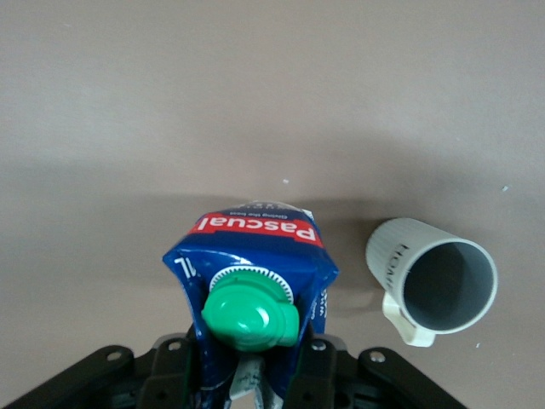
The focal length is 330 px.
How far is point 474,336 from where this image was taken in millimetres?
379

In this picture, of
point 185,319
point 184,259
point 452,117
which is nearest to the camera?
point 184,259

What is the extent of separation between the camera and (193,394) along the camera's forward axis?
0.372ft

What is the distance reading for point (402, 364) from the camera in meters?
0.106

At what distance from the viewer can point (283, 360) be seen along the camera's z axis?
0.405 feet

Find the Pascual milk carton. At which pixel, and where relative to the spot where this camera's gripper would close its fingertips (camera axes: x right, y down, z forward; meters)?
(251, 260), offset (0.002, -0.044, -0.046)

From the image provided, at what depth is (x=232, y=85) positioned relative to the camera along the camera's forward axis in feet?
1.053

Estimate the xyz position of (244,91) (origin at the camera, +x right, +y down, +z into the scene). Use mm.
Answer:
(-30, -114, 323)

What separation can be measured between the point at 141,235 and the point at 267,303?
269mm

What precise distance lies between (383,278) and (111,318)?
289 millimetres

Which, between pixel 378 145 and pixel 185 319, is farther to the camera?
pixel 185 319

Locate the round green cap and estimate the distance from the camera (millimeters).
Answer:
(249,313), 114 millimeters

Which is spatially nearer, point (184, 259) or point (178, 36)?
point (184, 259)

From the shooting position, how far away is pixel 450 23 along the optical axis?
318mm

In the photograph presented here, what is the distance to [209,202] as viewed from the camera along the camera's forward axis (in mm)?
340

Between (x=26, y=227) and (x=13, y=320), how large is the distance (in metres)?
0.107

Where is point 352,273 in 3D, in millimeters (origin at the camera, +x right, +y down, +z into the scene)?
(85, 71, 359)

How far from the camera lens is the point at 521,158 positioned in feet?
1.127

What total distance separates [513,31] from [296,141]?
23.6cm
